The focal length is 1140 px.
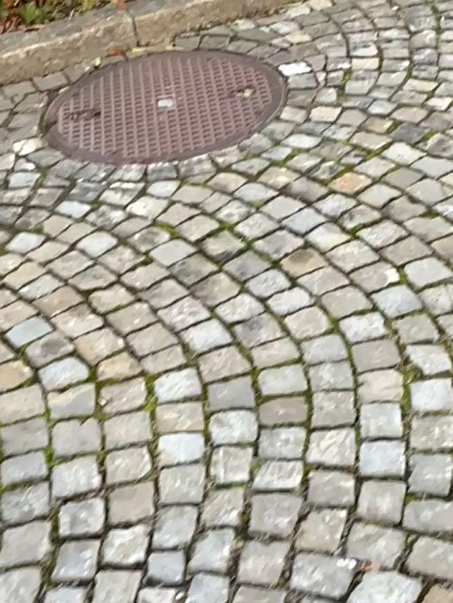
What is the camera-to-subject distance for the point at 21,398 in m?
2.42

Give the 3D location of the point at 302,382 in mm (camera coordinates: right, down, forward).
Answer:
(157, 166, 2348)

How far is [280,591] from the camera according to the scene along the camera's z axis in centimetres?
191

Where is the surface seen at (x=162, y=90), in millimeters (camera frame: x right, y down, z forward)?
(-199, -656, 3565)

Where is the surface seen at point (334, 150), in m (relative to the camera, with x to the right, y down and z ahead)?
(0.30, -0.42, 3.15)

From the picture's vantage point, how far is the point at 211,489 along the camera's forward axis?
213 cm

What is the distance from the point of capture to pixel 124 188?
3099 mm

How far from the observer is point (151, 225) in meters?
2.92

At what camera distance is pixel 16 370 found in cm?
250

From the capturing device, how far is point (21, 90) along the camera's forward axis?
3.73 metres

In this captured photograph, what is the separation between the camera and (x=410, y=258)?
2673 millimetres

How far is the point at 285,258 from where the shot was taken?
2.73 meters
